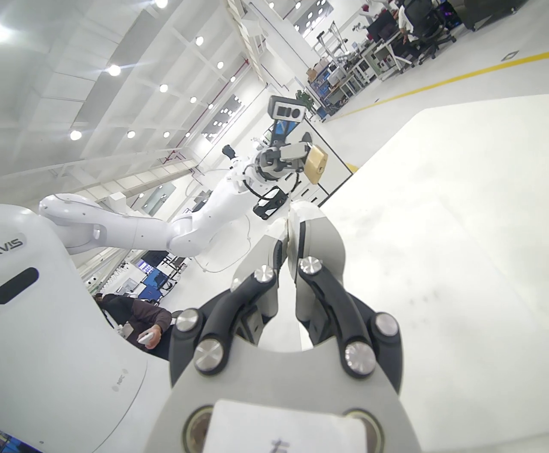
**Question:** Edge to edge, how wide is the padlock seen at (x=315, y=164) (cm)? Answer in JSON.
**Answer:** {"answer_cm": 2.9}

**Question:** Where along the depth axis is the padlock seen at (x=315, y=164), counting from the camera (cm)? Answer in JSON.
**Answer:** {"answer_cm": 27.3}

